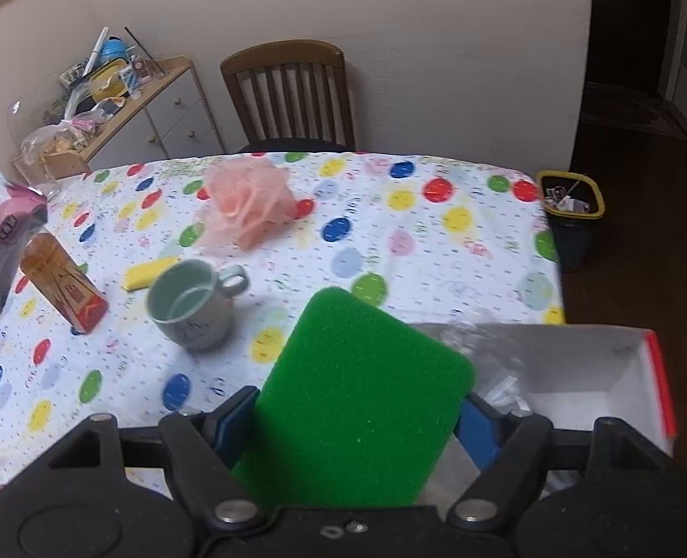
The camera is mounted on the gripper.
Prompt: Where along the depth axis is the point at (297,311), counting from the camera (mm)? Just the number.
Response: 454

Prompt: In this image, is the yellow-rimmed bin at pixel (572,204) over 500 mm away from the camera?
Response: Yes

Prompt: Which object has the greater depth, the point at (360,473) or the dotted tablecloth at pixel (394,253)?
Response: dotted tablecloth at pixel (394,253)

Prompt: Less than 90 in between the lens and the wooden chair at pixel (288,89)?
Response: Yes

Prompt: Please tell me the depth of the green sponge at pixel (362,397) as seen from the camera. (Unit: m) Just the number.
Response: 0.125

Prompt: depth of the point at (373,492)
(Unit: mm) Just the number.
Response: 117

